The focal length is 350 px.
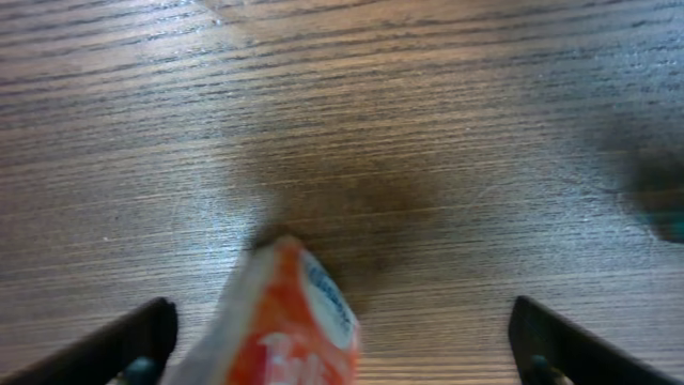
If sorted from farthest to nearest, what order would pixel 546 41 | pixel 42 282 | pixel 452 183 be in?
1. pixel 42 282
2. pixel 452 183
3. pixel 546 41

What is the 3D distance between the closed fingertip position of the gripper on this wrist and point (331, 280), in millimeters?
28

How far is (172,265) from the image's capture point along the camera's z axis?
0.416ft

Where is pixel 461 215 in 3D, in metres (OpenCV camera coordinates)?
(0.039, 0.007, 0.113)

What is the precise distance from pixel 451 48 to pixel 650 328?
0.140 metres

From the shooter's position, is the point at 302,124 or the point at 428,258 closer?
the point at 302,124

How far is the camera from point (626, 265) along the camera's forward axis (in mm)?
122

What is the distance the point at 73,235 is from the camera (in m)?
0.121

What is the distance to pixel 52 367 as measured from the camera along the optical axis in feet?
0.198

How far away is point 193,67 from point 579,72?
0.337ft

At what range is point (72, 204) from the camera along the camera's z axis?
11.5 centimetres

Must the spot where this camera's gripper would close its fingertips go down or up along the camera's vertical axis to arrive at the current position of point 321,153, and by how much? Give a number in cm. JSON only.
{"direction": "up", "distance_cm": 4.6}

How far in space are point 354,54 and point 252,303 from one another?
0.070 meters

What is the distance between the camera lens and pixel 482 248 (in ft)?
0.392

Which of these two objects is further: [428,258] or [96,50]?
[428,258]

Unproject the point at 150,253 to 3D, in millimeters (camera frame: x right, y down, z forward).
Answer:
(-69, 22, 124)

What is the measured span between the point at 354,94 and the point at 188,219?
6.9 cm

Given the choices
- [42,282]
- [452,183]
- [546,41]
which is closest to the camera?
[546,41]

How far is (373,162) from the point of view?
0.105 m

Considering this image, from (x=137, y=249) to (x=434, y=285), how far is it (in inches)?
4.27

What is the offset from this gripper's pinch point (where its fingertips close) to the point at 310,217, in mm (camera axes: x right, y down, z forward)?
(-10, -26, 20)

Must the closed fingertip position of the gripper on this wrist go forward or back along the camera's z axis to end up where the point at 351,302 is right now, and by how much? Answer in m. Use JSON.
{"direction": "forward", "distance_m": 0.038}

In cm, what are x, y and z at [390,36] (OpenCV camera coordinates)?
(1.2, -4.0, 8.8)

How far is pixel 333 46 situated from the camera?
3.52 inches

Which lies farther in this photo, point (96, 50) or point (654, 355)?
point (654, 355)

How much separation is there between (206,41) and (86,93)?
0.130ft

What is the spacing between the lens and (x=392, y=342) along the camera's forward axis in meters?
0.144
